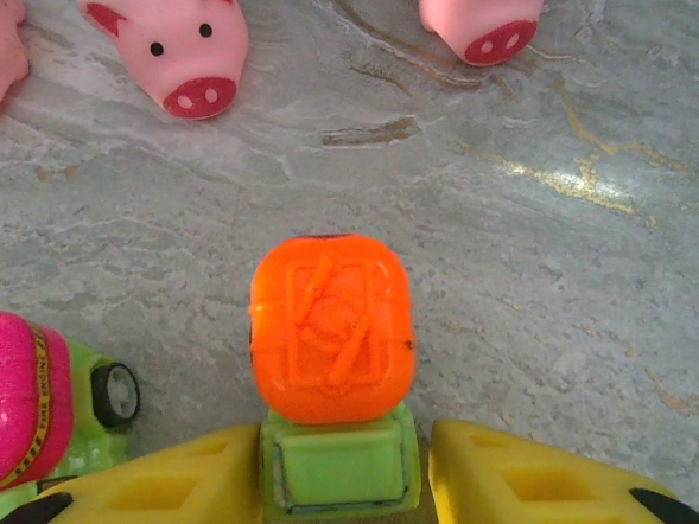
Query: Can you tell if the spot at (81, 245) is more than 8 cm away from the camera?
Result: yes
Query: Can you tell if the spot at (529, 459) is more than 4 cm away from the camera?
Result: yes
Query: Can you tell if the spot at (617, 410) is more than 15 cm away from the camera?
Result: no
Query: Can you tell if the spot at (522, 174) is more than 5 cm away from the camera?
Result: yes
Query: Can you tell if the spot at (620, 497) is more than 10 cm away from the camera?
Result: no
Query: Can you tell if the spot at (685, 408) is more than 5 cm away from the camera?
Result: yes
